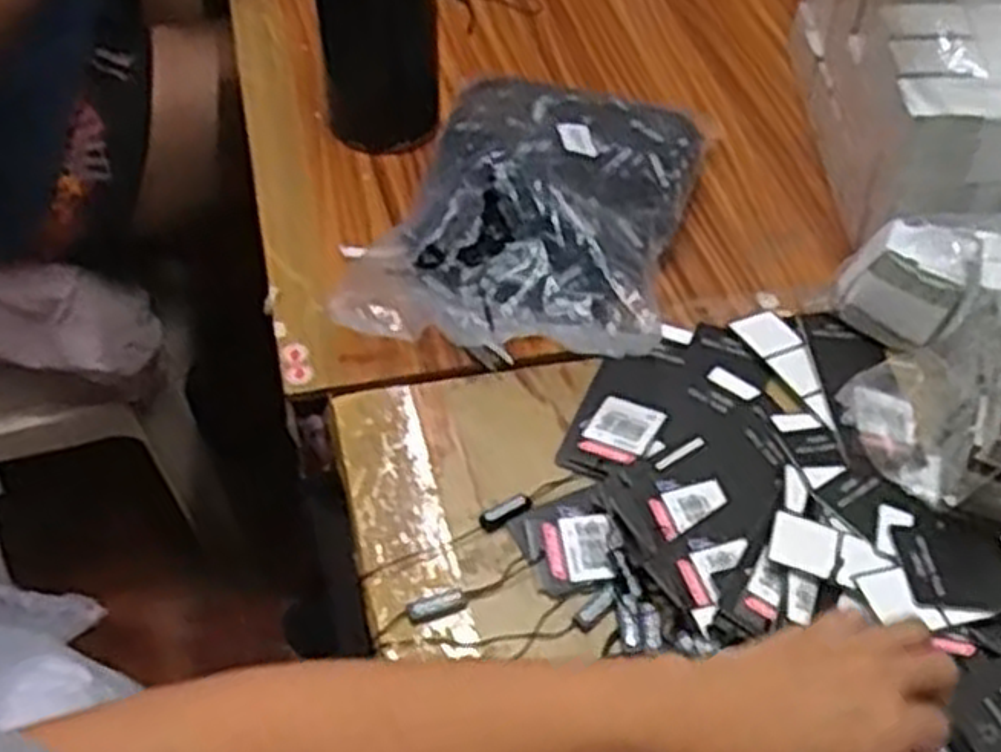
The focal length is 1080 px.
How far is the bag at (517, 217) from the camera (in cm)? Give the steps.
Edge pixels: (331, 304), (657, 304)
Actual size ≈ 19.5 cm
Apparent size = 657 - 331 = 326 px
Distance from the camera = focal length * actual size / apparent size = 1080 * 19.5 / 326 = 64.6 cm
